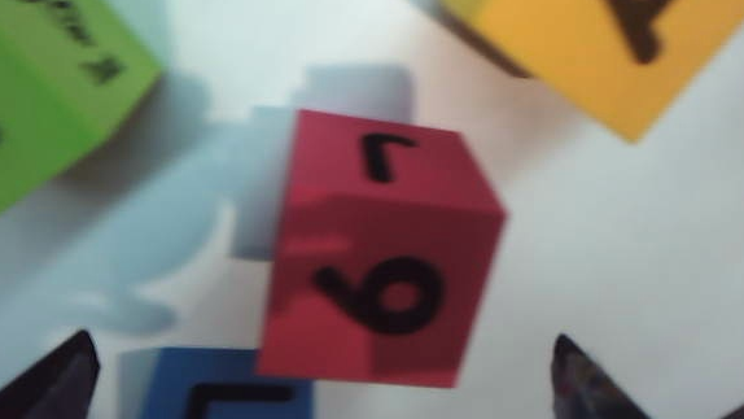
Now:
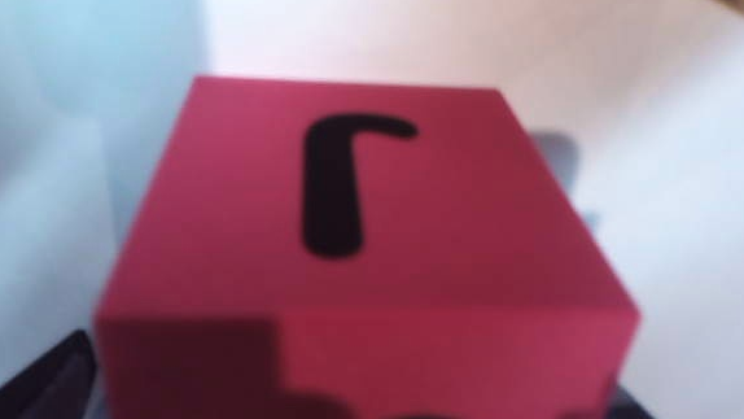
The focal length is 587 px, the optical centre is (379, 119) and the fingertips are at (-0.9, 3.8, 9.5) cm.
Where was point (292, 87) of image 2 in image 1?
[351, 119]
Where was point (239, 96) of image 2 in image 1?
[321, 116]
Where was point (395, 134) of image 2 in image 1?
[405, 144]
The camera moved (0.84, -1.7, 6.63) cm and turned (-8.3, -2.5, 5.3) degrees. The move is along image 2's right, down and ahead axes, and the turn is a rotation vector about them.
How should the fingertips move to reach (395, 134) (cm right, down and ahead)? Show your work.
Match in image 1: (405, 144)
Lens distortion: small
Without the rotation = (405, 144) rotated by (8.3, 2.5, -5.3) degrees = (429, 55)
Parallax in y = 55 - 134 = -79 px
Pixels from centre = 55 - 119 = -64 px
Depth = (focal length · move down - pixels from centre · move ahead) / parallax = (587 · (-1.7) - (-64) · 6.63) / (-79) = (-997.9 - (-424.32)) / (-79) = -573.58 / (-79) = 7.3 cm
Right of the camera = (x - centre x) · depth / focal length = (395 - 379) · 7.3 / 587 = 0.2 cm
Down from the camera = (y - centre y) · depth / focal length = (134 - 119) · 7.3 / 587 = 0.2 cm
From the fingertips = (right, down, depth) - fingertips = (0.2, 0.2, 7.3) - (-0.9, 3.8, 9.5) = (1.1, -3.6, -2.2) cm
Between the fingers? no
